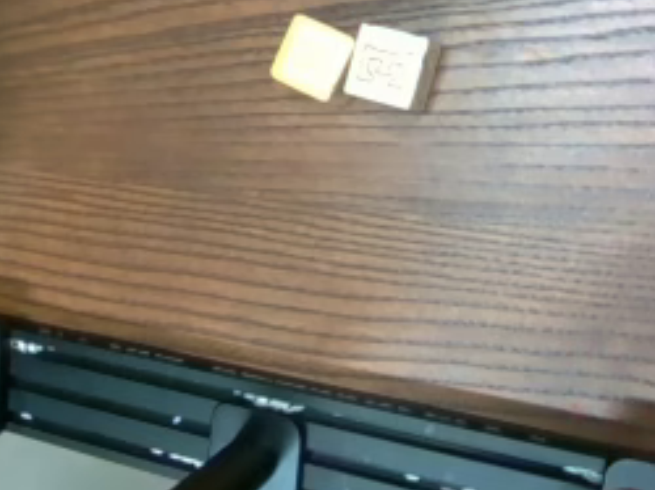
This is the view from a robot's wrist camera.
open gripper how much for the white block at (x=391, y=72)? Round it.
approximately 0.03 meters
how wide the yellow block at (x=315, y=53) is? Round it.
approximately 0.03 meters
From where this photo was taken, how far away is the white block at (x=391, y=72)? Round it.
approximately 0.35 meters
